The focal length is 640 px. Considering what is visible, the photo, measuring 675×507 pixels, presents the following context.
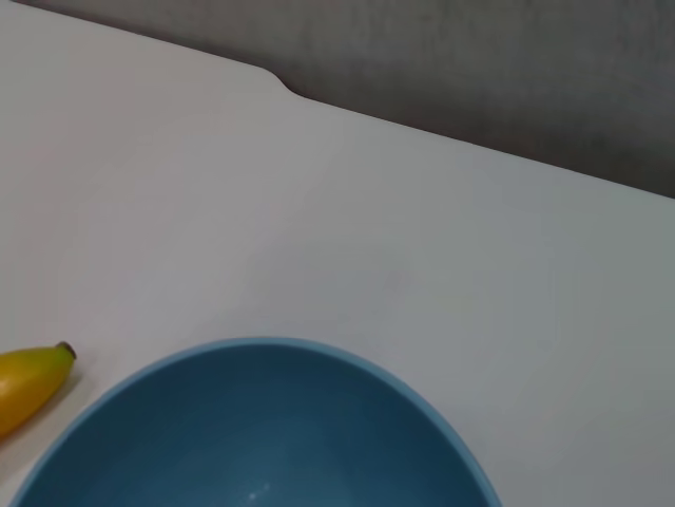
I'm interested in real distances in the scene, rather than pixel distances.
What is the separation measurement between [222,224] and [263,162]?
72 mm

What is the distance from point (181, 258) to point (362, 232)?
11.8 cm

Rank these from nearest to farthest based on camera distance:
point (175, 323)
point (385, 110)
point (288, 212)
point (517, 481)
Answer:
point (517, 481), point (175, 323), point (288, 212), point (385, 110)

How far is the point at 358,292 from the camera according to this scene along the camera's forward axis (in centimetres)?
38.6

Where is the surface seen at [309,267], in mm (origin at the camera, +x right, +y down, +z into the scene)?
(-22, 8, 402)

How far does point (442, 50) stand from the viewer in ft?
1.614

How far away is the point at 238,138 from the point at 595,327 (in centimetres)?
29.6

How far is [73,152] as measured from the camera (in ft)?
1.630

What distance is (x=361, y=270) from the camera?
0.398m

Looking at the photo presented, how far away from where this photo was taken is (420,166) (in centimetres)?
47.0

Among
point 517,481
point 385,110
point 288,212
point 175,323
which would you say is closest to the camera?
point 517,481

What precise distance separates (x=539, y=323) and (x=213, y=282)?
0.642ft

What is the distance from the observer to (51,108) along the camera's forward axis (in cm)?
54.1

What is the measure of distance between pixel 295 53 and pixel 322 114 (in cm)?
7.9

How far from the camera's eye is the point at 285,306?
0.380m

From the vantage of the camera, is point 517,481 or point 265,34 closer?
point 517,481

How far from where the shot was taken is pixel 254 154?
1.600 ft

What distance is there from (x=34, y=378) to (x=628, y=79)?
41.0 centimetres

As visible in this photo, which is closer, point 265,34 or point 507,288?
point 507,288

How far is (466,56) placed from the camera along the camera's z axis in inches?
19.11

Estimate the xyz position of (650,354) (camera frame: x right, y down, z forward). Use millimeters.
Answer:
(165, 54, 349)

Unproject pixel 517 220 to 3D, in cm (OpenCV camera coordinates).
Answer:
(11.5, -2.3, 42.6)

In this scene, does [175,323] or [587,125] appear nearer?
[175,323]
